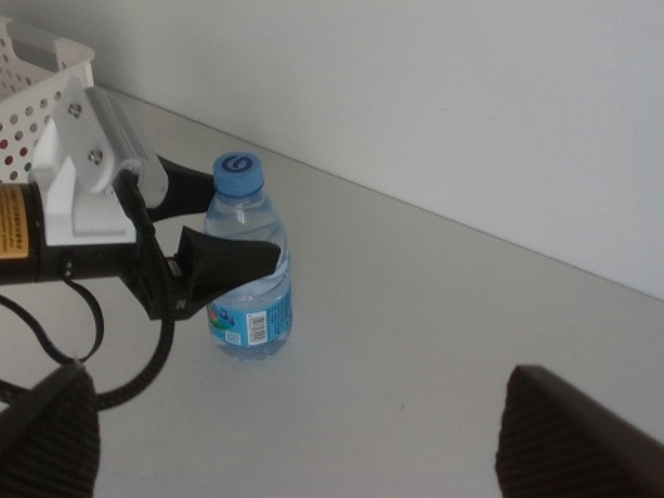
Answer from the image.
Hey, how wide's the blue cap near <238, 165>?
Options: 0.049 m | 0.030 m
0.030 m
From the camera, how far is the blue cap near <238, 165>?
Options: 0.267 m | 0.423 m
0.423 m
At what distance from the camera does the bottle near <251, 312> appear?
Options: 1.070 m | 0.466 m | 0.706 m | 1.620 m
0.466 m
